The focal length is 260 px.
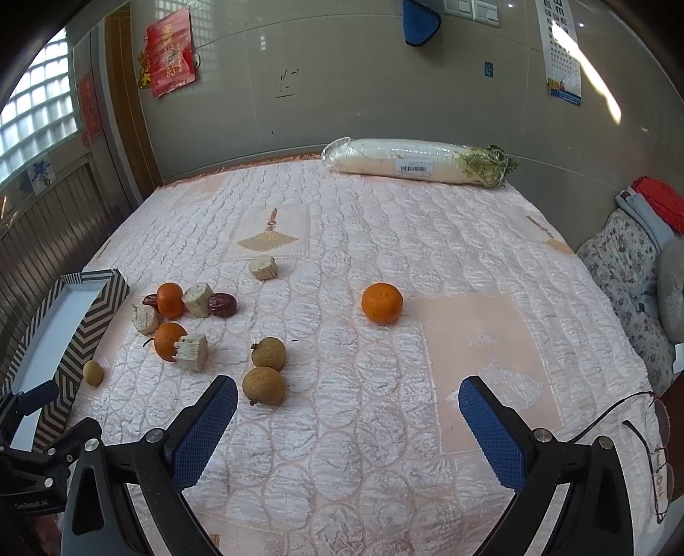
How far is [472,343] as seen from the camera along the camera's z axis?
18.7cm

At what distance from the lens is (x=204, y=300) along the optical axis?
0.218 metres

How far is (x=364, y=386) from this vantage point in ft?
0.564

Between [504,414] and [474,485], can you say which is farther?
[474,485]

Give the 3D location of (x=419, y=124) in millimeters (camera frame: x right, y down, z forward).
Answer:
(209, -491, 579)

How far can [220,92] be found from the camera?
0.489m

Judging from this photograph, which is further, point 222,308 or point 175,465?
point 222,308

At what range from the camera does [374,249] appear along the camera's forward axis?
274mm

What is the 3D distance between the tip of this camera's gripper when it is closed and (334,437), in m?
0.051

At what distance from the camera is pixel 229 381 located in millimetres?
100

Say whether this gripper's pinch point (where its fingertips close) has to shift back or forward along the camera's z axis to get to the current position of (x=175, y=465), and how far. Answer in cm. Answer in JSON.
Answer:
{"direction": "back", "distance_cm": 7.6}

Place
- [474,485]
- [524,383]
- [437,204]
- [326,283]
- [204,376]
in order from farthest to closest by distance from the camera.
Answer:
[437,204] > [326,283] > [204,376] > [524,383] > [474,485]

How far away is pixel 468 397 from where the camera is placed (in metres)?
0.097

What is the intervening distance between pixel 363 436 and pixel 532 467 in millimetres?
113

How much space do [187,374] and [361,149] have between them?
15.60 inches

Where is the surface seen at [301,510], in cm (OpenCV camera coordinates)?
(-2.4, 12.0, 11.6)

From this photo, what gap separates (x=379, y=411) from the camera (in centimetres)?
15.8

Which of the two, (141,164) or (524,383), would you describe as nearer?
(524,383)

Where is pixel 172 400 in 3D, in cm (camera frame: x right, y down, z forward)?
(-13.5, 7.6, 16.6)

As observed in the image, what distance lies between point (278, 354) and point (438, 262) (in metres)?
0.179

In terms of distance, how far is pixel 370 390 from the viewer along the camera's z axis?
6.68 inches

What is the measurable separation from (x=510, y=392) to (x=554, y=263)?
19.7 centimetres

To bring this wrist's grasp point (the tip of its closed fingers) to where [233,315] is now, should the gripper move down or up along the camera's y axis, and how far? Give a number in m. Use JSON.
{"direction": "up", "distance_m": 0.025}

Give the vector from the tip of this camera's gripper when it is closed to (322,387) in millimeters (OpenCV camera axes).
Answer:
(-15, 21, 44)

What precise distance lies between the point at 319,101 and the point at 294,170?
0.280 metres

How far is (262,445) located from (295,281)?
0.494 feet

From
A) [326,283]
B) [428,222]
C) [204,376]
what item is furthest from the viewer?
[428,222]
